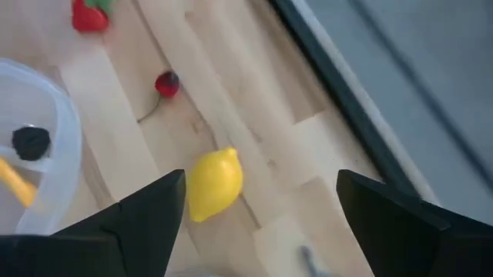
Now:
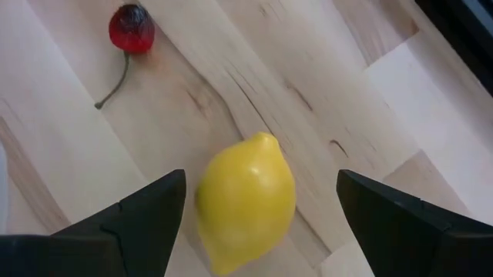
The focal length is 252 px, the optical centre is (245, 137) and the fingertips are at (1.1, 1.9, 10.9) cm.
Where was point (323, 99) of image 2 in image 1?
[268, 137]
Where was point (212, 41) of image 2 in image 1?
[210, 97]
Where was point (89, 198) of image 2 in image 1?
[124, 178]
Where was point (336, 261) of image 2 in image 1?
[264, 234]
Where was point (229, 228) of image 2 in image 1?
[205, 194]
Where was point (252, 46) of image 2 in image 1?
[232, 103]
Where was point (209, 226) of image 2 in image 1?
[194, 191]
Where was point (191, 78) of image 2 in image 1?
[195, 114]
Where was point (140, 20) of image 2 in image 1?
[173, 80]
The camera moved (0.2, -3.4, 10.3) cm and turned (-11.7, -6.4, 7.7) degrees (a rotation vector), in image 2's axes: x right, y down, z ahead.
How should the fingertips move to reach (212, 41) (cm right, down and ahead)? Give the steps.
Match in image 1: (210, 97)
Lens distortion: small, but the parallax is too slight for a reliable depth
Depth by eye ≈ 14.2 cm
Right of the camera = (x − centre x) × depth ÷ focal length = (212 − 245) × 14.2 ÷ 252 = -1.9 cm
Down from the camera = (y − centre y) × depth ÷ focal length = (41 − 137) × 14.2 ÷ 252 = -5.4 cm
From the fingertips = (right, down, depth) − fingertips = (-1.9, -5.4, 14.2) − (1.1, 1.9, 10.9) = (-3.0, -7.3, 3.3) cm
Between the fingers? no
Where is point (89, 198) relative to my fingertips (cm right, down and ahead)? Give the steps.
Match in image 1: (124, 178)
Lens distortion: small
Corrected for the turn = (124, 178) rotated by (11.7, 6.4, -7.7) degrees = (161, 139)
Disparity in x = 161 − 89 = 72 px
Pixels from centre = 161 − 245 = -84 px
Depth = (focal length × move right − pixels from centre × move ahead) ÷ disparity = (252 × 0.2 − (-84) × 10.3) ÷ 72 = (50.4 − (-865.2)) ÷ 72 = 915.6 ÷ 72 = 12.7 cm
Right of the camera = (x − centre x) × depth ÷ focal length = (89 − 245) × 12.7 ÷ 252 = -7.9 cm
Down from the camera = (y − centre y) × depth ÷ focal length = (198 − 137) × 12.7 ÷ 252 = 3.1 cm
From the fingertips = (right, down, depth) − fingertips = (-7.9, 3.1, 12.7) − (1.1, 1.9, 10.9) = (-9.0, 1.2, 1.8) cm
Between the fingers? no
